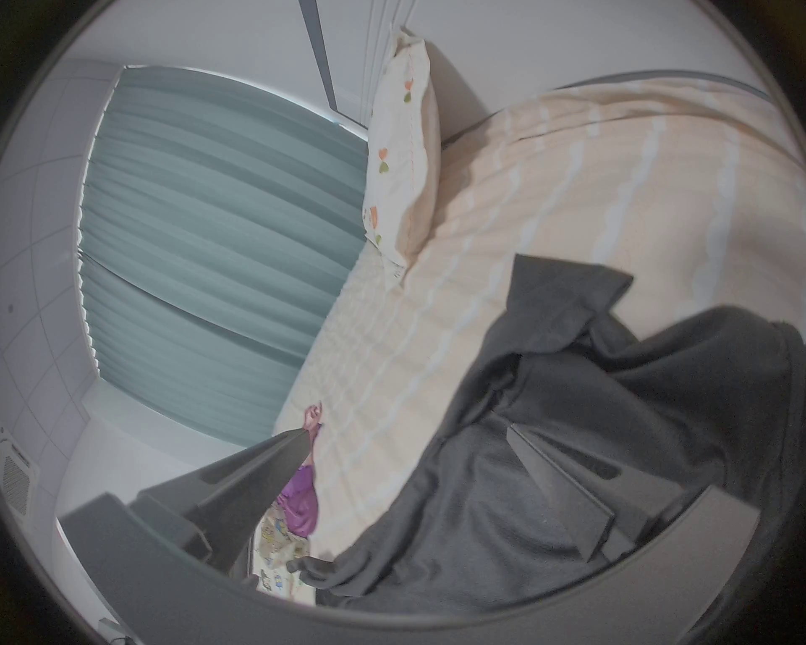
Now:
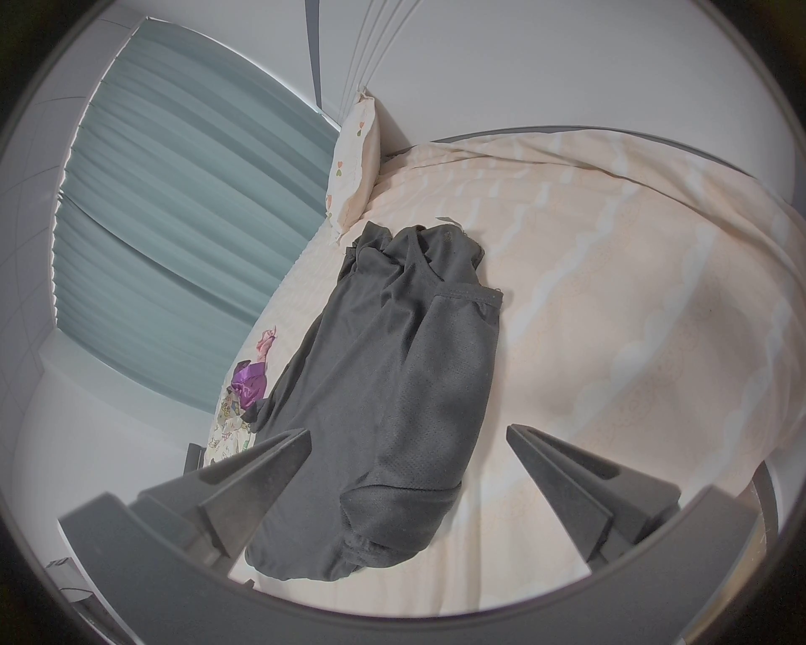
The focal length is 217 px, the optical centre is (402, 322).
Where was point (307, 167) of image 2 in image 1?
[332, 186]
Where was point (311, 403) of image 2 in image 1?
out of view
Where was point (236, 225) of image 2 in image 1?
[264, 262]
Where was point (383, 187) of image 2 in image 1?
[456, 184]
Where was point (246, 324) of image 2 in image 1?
[290, 367]
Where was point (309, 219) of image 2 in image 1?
[346, 245]
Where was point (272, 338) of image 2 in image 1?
[318, 423]
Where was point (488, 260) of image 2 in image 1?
out of view
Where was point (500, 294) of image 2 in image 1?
out of view
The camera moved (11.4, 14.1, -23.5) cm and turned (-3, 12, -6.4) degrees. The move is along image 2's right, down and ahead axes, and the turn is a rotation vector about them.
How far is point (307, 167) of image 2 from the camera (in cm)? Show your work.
In image 1: (332, 186)
Lens distortion: too large to triangulate
Depth ≈ 119.9 cm
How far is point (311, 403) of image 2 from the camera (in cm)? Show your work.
In image 1: out of view, so can't triangulate
Depth ≈ 29.6 cm
